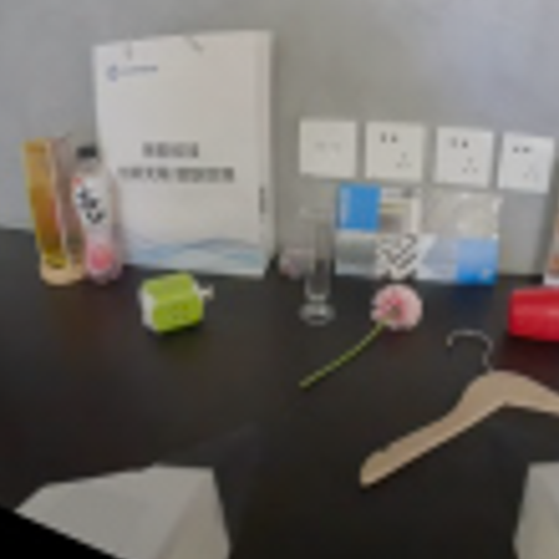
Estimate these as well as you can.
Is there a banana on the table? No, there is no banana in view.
Find the distance between the pink flower located at (393, 312) and the camera. Approx. 21.5 inches
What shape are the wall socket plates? The wall socket plates are roughly square.
What is the depth value of the dark table located at (22, 388)? Approx. 17.2 inches
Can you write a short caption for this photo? A pink flower, a wooden hanger and other assorted items sit on a dark table against a grey wall.
